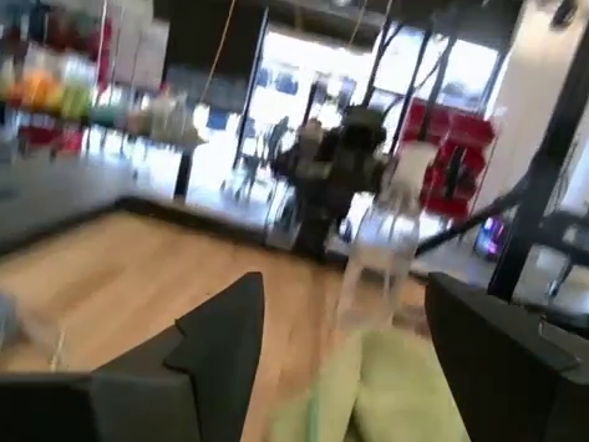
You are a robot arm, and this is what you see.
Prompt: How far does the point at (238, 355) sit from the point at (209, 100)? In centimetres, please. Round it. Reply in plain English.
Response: The point at (209, 100) and the point at (238, 355) are 406 cm apart.

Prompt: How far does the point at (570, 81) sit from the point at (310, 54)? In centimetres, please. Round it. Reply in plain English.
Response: The point at (310, 54) and the point at (570, 81) are 329 cm apart.

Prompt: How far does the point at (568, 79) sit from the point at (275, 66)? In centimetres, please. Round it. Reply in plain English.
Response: The point at (275, 66) and the point at (568, 79) are 335 cm apart.

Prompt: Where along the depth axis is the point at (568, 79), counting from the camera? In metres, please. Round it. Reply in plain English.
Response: The camera is separated from the point at (568, 79) by 0.64 m.

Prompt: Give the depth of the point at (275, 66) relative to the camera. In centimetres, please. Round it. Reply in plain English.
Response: Looking through the camera, the point at (275, 66) is about 371 cm away.

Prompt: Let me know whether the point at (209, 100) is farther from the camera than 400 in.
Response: No.

